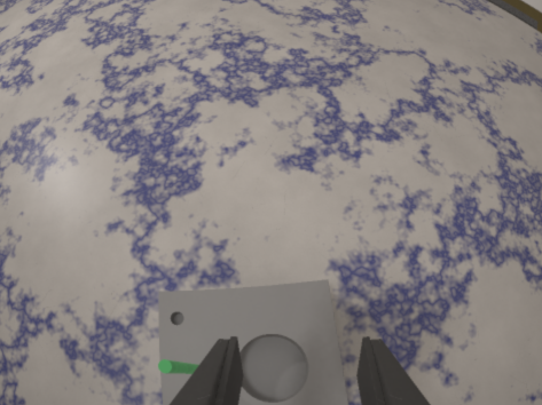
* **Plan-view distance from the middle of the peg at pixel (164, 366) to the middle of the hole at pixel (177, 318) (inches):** 1.3
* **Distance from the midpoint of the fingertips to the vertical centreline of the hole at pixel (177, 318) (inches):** 2.6
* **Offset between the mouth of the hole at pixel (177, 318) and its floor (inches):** 0.3
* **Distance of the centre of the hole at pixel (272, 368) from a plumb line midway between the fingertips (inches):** 0.2
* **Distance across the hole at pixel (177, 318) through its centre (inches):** 0.3
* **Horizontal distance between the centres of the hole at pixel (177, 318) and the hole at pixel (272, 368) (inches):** 2.4
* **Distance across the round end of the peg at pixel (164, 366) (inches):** 0.2
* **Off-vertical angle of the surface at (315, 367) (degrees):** 90
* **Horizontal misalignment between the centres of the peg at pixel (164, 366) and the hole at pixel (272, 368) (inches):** 1.6
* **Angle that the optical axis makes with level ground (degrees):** 61
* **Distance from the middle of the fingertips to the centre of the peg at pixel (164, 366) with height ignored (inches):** 1.8
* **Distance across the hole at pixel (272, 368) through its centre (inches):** 1.6
